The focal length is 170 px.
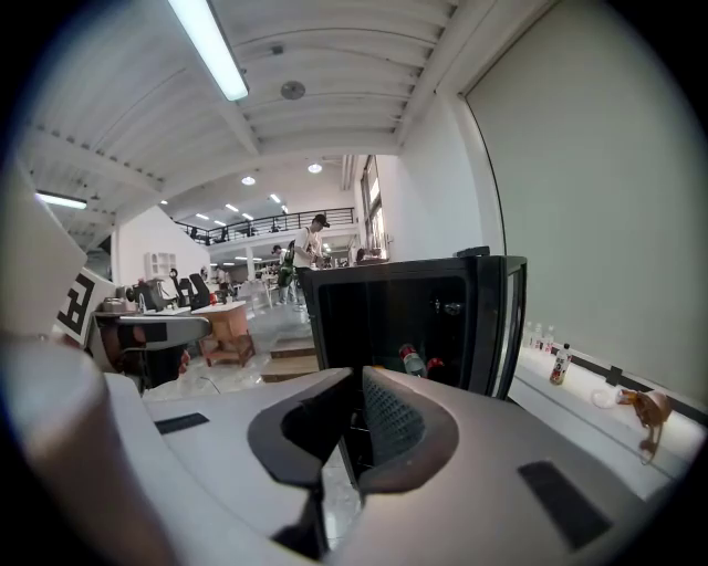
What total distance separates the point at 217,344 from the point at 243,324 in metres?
0.702

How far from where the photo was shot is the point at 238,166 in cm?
179.8

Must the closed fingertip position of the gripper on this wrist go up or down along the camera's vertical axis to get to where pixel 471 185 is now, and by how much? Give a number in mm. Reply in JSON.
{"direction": "up", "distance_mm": 845}

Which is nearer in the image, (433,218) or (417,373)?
(417,373)

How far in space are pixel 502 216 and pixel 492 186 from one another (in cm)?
26.0

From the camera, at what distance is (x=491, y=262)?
0.718 ft

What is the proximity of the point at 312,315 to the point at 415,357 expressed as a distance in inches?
14.90

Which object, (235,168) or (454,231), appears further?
(235,168)

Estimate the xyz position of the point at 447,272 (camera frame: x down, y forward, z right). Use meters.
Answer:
(-0.024, 0.293, 0.173)

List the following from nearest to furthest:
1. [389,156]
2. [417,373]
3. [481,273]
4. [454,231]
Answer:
[481,273]
[417,373]
[454,231]
[389,156]

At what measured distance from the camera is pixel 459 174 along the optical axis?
1138mm

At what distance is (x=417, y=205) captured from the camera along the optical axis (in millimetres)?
1996

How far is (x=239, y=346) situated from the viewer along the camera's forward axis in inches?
76.28

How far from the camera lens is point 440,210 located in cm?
153.5

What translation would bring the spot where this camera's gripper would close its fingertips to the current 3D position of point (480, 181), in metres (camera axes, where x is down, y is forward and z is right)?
(-0.872, 0.904, 0.991)

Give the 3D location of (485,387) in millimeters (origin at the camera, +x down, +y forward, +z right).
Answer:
(190, 235, 240)

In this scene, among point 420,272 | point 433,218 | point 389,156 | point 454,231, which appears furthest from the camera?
point 389,156

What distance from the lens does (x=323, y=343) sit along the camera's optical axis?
0.412 meters

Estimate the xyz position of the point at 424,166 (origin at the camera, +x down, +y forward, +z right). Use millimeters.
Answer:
(-1404, 1642, 804)

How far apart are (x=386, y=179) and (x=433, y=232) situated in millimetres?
1932

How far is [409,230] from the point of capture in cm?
238.9

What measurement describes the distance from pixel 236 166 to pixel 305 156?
102.5 centimetres

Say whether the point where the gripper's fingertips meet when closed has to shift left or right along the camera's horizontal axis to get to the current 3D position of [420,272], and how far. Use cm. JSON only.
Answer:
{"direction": "right", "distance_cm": 13.3}

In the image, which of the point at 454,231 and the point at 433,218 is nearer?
the point at 454,231

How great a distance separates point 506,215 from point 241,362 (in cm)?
334.3

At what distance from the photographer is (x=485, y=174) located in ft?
3.289

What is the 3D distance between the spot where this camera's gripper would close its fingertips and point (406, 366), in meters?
0.512
